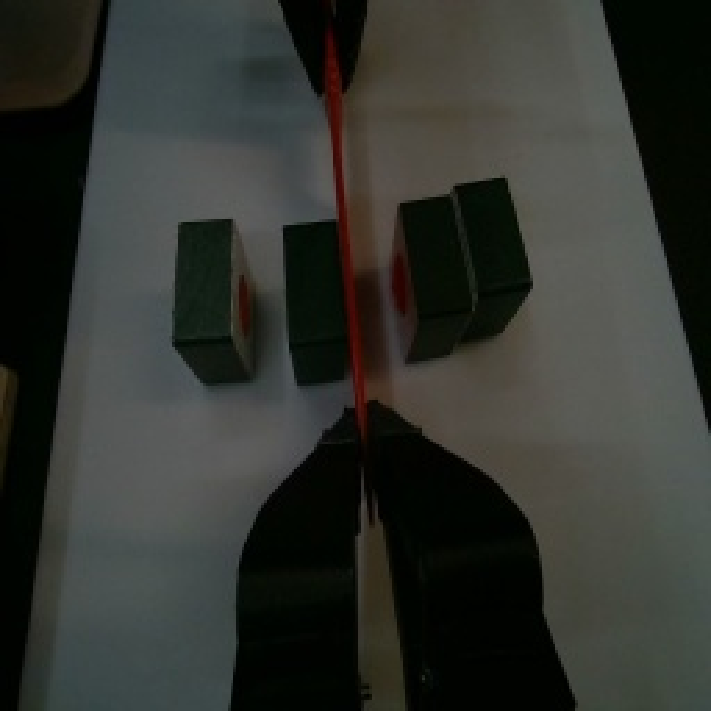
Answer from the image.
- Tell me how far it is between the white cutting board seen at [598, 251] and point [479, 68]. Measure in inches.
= 3.7
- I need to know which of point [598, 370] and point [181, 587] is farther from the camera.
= point [598, 370]
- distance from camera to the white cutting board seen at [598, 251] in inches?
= 7.6
